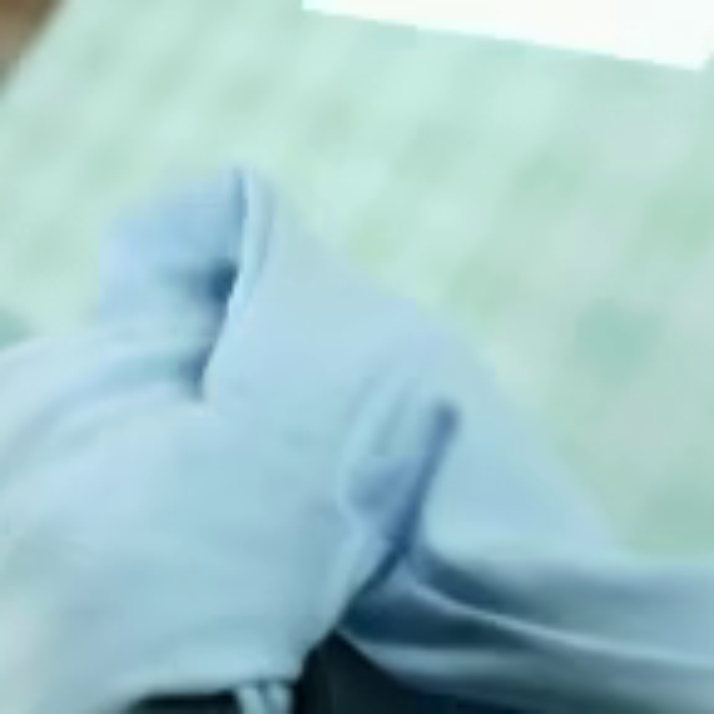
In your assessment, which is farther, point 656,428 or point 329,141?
point 329,141

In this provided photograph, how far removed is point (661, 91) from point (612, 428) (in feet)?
0.640

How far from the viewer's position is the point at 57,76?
0.765m

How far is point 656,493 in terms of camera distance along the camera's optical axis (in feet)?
1.723

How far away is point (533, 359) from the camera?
1.916 ft

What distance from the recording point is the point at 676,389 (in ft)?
1.787

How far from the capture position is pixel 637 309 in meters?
0.573

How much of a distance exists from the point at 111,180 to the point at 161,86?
78mm

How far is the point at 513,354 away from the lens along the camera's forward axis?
1.936 ft

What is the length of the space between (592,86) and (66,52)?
0.353 meters

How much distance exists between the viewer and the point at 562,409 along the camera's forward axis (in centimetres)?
56.5

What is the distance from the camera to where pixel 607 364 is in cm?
56.6

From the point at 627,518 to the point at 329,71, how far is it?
36.1 centimetres

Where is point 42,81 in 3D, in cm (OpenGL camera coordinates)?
(-21.2, 18.5, -76.7)

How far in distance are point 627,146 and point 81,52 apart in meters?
0.372

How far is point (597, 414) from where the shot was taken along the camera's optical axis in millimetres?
555

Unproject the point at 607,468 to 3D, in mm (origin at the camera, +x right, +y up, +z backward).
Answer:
(117, -53, -540)

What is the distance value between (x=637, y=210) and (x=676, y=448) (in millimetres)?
135

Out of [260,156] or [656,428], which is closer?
[656,428]

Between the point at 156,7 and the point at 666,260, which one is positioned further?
the point at 156,7

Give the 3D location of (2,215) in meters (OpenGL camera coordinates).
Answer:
(-0.230, 0.092, -0.732)
